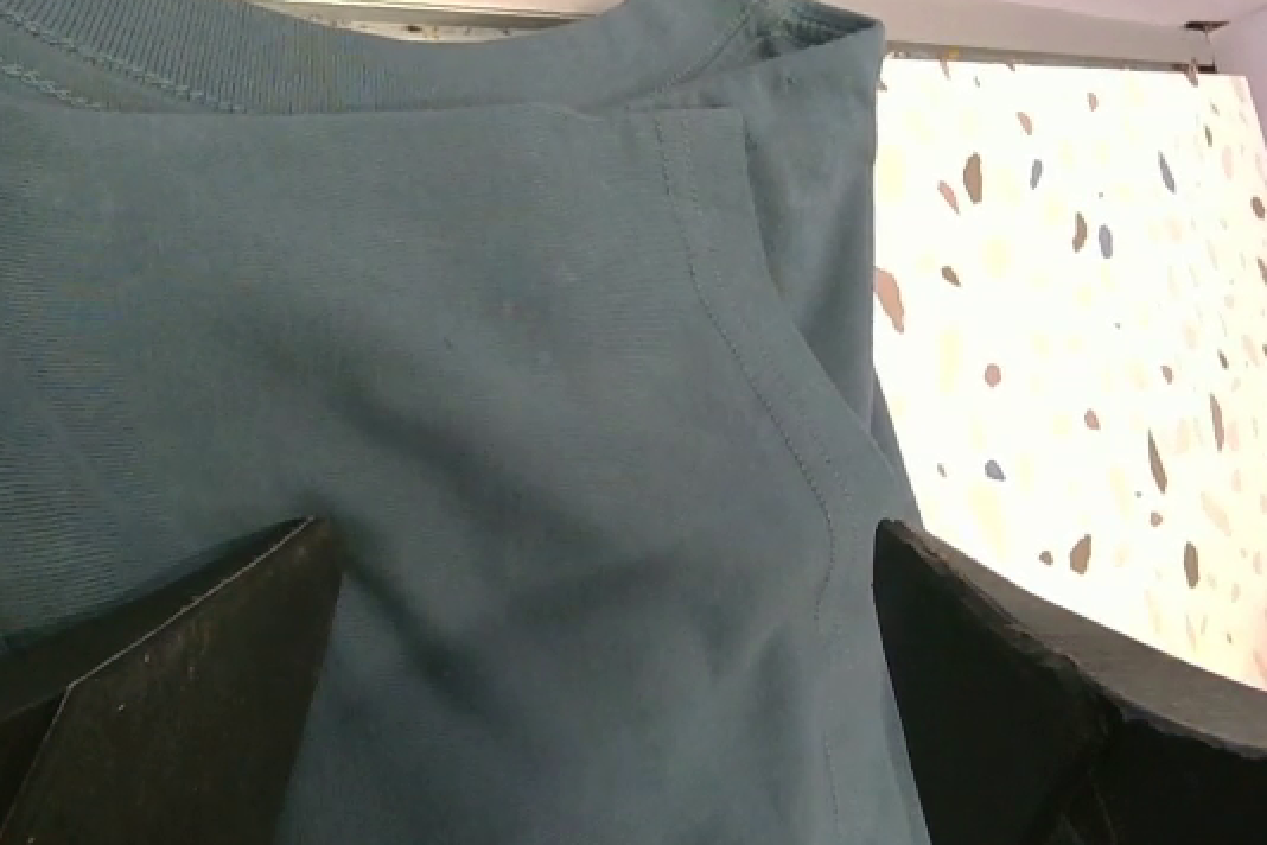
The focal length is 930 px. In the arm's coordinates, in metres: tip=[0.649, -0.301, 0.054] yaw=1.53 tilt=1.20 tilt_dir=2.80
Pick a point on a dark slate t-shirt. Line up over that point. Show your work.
Dark slate t-shirt: pixel (511, 307)
Spot straight below the gripper: (533, 546)
Error right in the image: about -0.008 m
Error up in the image: about 0.043 m
Image right, in the arm's axes = (cos(yaw), sin(yaw)) = (cos(1.53), sin(1.53)) = (0.041, 0.999)
Image up, in the arm's axes = (-sin(yaw), cos(yaw)) = (-0.999, 0.041)
Move = error right * image right + error up * image up = -0.008 * (0.041, 0.999) + 0.043 * (-0.999, 0.041) = (-0.043, -0.006) m
Target = tip + move = (0.649, -0.301) + (-0.043, -0.006) = (0.606, -0.307) m
Distance to move = sqrt((-0.043)^2 + (-0.006)^2) = 0.043 m
Already lined up (within 0.02 m)? 0.043 >= 0.02, so no
